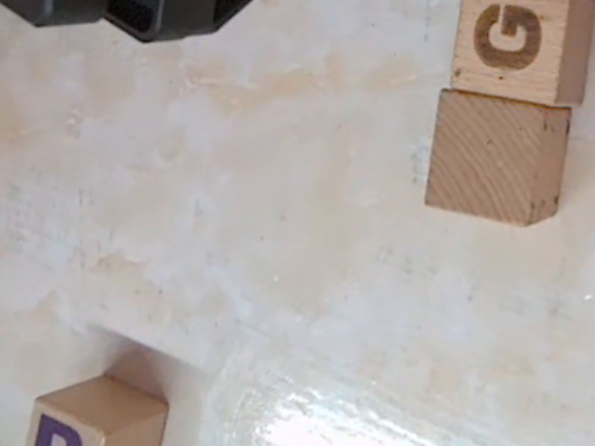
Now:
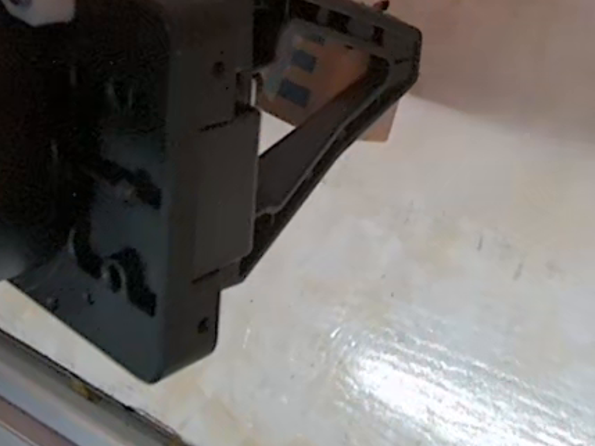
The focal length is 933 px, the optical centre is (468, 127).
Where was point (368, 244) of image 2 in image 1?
out of view
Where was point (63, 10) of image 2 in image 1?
moved
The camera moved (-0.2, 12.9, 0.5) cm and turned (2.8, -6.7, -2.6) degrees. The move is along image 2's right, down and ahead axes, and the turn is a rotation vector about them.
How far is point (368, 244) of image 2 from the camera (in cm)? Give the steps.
Match in image 1: out of view, so can't triangulate
Depth ~ 28.5 cm
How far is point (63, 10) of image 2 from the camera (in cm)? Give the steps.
Match in image 1: it moved, so can't triangulate
Depth ~ 15.0 cm
